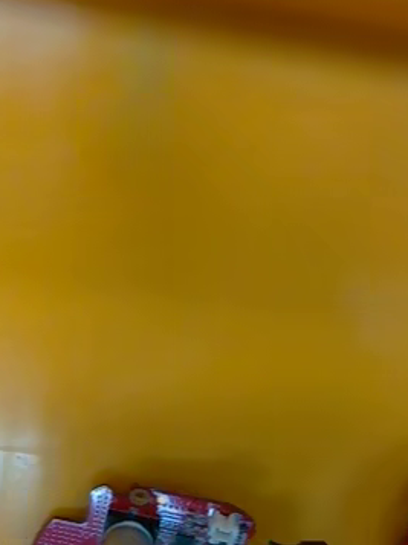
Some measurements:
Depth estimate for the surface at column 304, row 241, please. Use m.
about 0.170 meters

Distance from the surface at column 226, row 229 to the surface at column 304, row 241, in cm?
about 2.2 centimeters

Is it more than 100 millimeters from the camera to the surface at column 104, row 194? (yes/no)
yes

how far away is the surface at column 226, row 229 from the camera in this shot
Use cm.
about 16.5 centimeters

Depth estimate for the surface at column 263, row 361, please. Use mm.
about 180 millimeters

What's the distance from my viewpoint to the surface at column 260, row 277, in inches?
about 6.7 inches

